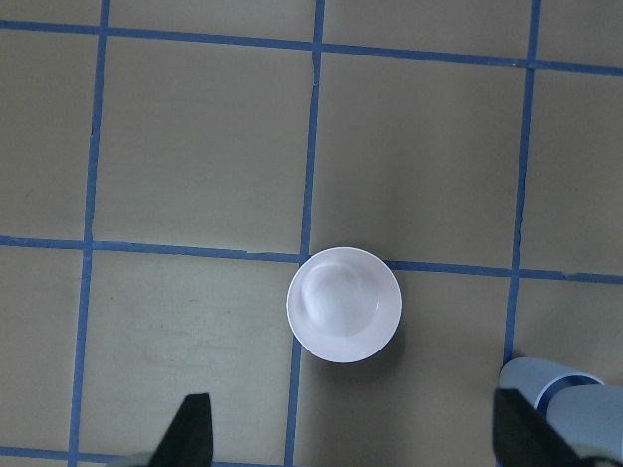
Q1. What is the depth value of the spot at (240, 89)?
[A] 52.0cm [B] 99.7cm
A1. [A]

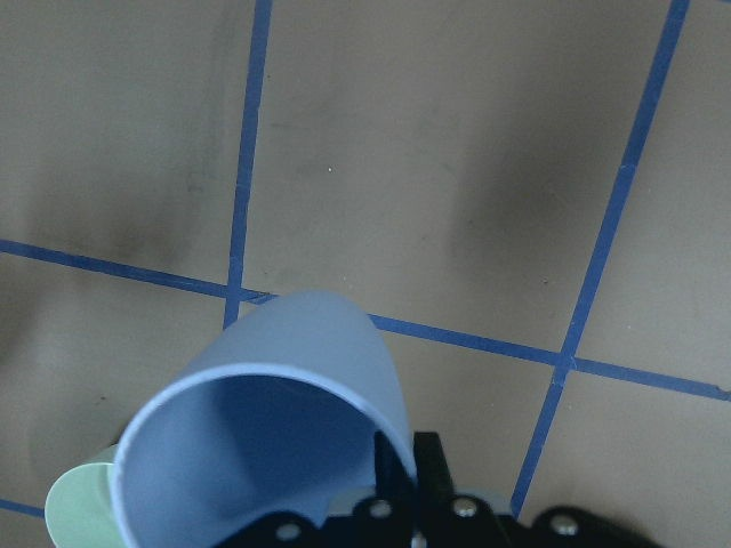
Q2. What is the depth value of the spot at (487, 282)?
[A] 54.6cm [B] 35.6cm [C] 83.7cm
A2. [B]

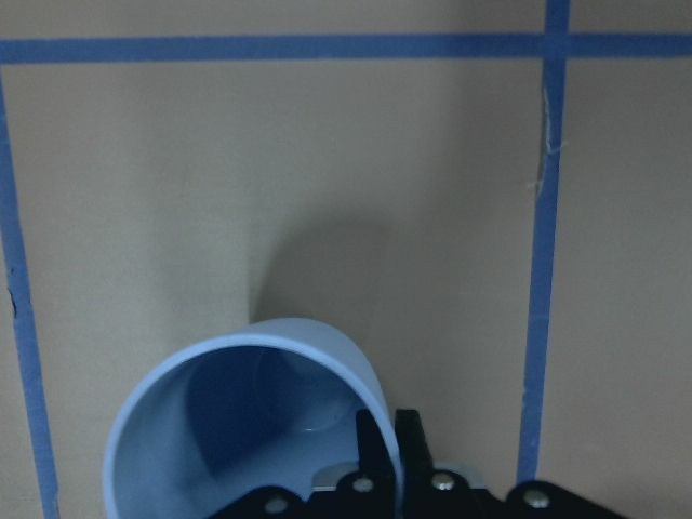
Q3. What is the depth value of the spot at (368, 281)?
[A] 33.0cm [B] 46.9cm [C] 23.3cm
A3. [C]

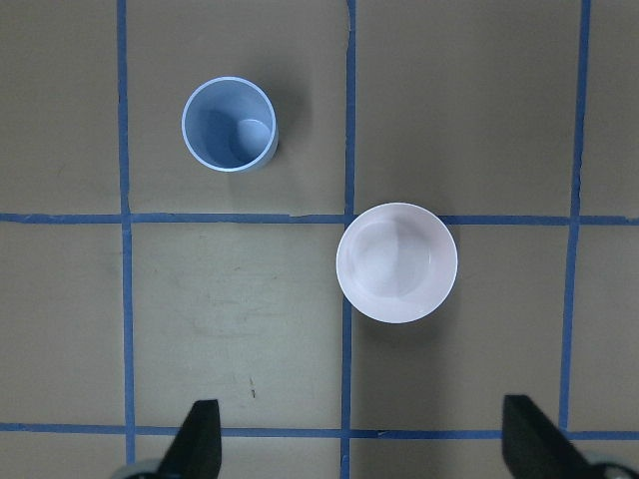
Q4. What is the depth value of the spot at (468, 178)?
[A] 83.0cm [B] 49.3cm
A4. [B]

